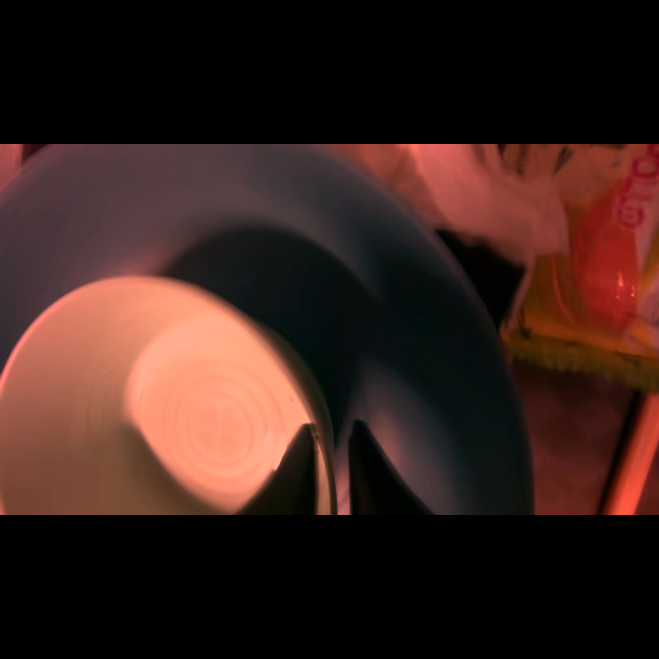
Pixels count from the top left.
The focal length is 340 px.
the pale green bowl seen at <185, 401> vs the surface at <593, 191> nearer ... The surface at <593, 191>
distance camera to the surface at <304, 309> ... 13.0cm
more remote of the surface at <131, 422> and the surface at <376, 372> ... The surface at <131, 422>
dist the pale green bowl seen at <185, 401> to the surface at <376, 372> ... 8.1cm
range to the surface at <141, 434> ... 14.5cm
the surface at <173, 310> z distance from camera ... 13.2cm
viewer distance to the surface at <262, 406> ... 13.3cm
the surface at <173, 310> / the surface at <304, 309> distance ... 5.2cm
